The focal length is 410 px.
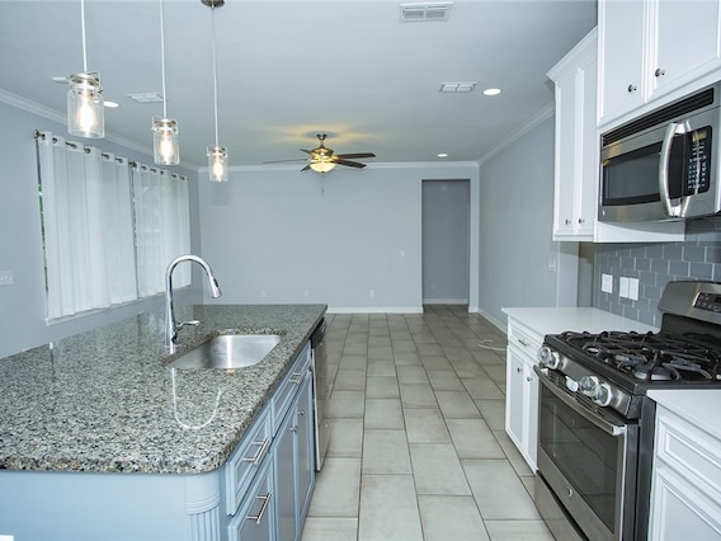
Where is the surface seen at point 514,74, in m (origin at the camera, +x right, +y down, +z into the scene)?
(1.22, -1.55, 3.25)

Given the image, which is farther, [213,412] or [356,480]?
[356,480]

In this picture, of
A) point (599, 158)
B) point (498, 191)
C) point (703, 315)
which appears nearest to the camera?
point (703, 315)

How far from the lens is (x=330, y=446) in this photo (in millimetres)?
2818

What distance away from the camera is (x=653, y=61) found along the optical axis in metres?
1.64

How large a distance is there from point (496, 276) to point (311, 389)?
463 centimetres

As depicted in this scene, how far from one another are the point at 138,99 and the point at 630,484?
438 centimetres

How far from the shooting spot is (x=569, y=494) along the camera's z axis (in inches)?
68.1

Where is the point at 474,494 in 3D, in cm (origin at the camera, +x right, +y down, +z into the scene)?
(63, 123, 226)

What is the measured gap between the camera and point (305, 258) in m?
7.49

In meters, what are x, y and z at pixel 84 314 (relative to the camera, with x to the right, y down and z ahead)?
(-3.07, 0.49, 4.53)

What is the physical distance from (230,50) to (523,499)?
3.28 metres

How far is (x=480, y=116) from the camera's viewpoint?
14.5 ft

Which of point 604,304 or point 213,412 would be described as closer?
point 213,412

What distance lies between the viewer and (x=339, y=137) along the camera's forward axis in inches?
207

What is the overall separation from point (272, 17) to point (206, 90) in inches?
56.4

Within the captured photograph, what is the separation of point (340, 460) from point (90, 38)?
311cm

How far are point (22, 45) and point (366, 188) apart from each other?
520 centimetres

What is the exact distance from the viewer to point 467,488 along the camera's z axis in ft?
7.62

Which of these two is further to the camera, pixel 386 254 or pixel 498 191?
pixel 386 254

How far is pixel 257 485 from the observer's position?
4.10 ft

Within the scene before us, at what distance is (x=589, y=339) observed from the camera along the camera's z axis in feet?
6.04

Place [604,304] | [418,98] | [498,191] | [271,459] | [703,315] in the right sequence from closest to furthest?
[271,459]
[703,315]
[604,304]
[418,98]
[498,191]
